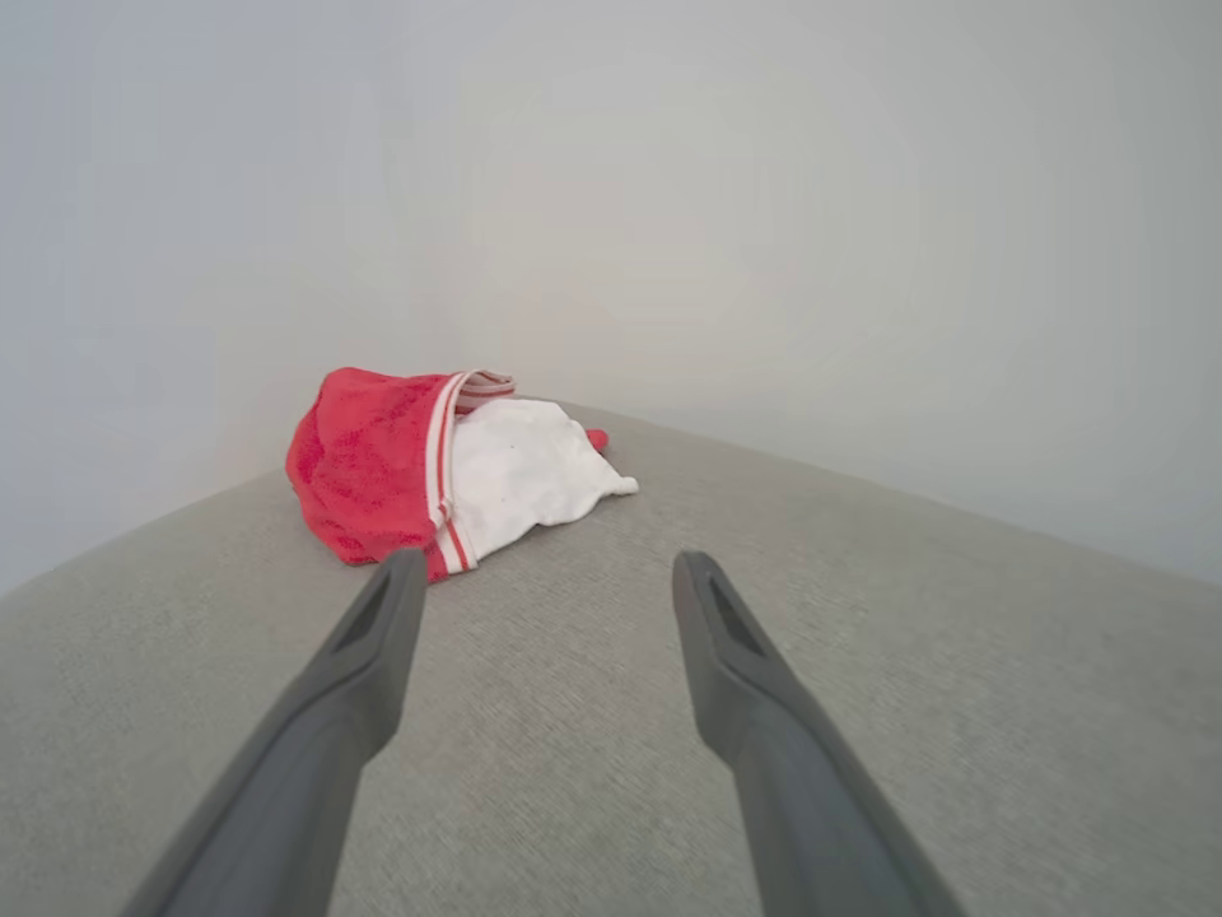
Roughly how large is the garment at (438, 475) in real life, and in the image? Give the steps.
Actual size: about 21.5 cm
Edge pixels: (288, 472), (631, 479)
Size in the image = sqrt((631 - 288)^2 + (479 - 472)^2) = 343 px
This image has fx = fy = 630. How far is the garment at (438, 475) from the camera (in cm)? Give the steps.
Depth = focal length * actual size / size in the image = 630 * 21.5 / 343 = 39.5 cm
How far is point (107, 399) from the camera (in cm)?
76.2
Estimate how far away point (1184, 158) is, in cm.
34.2
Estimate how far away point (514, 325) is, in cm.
82.6
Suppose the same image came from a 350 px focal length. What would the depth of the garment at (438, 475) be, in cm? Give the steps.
Depth = focal length * actual size / size in the image = 350 * 21.5 / 343 = 21.9 cm
